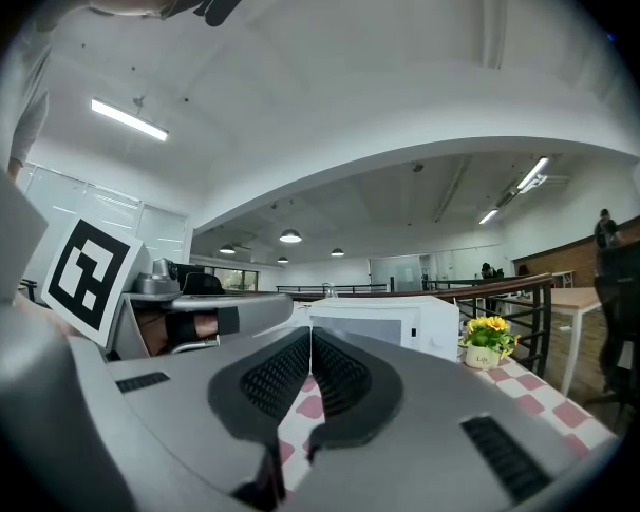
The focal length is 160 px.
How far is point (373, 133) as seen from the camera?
4.115ft

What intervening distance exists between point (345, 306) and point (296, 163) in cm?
171.7

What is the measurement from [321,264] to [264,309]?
626.6 centimetres

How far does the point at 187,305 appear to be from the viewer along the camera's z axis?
0.082m

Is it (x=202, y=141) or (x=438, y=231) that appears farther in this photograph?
(x=438, y=231)

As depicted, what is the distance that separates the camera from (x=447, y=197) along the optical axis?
143.10 inches

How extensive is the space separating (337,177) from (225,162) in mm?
2474

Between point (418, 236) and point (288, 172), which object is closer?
point (288, 172)

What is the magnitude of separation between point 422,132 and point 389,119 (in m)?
0.372

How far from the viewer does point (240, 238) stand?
5706mm

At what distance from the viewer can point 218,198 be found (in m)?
2.424

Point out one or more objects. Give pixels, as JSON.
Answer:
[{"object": "microwave", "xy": [381, 320]}]

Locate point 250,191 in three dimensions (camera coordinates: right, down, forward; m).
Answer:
(-0.919, -0.860, 1.931)

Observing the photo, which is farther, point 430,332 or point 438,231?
point 438,231

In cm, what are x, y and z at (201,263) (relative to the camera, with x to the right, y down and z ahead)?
(-415.9, 27.7, 480.2)

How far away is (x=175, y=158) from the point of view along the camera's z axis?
2144 millimetres

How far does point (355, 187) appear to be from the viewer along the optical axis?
148.02 inches

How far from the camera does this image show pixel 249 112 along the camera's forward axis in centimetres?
191.6
